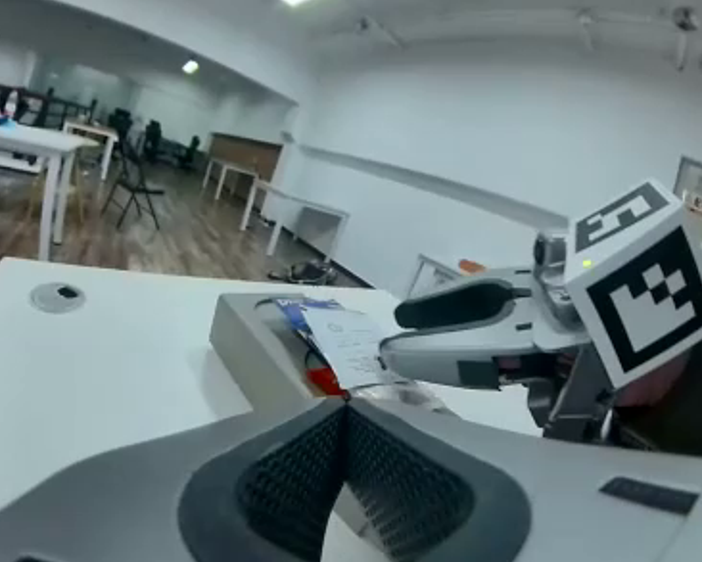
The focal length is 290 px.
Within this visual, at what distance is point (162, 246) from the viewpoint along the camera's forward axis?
221.3cm

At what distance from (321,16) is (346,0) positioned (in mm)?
647

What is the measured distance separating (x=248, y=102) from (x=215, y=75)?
837mm

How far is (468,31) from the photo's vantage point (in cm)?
228.7

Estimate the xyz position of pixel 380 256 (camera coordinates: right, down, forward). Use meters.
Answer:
(0.340, -0.284, 3.295)

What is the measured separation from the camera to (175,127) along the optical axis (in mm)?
4618

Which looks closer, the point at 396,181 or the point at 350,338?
the point at 350,338

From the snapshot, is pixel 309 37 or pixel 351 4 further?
pixel 309 37

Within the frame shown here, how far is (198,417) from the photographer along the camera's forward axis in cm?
21.7

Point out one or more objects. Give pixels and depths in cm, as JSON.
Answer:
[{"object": "tray", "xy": [236, 336], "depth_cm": 26.1}]

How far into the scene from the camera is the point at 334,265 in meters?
3.77

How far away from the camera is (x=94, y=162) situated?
12.301ft

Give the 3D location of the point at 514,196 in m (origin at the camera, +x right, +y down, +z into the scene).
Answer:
(1.399, -0.699, 2.228)

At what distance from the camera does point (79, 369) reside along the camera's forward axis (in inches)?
7.50

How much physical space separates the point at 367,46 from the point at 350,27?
0.42 meters

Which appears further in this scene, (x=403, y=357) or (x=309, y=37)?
(x=309, y=37)

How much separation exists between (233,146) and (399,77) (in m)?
3.83

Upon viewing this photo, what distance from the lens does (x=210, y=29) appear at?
2739 millimetres
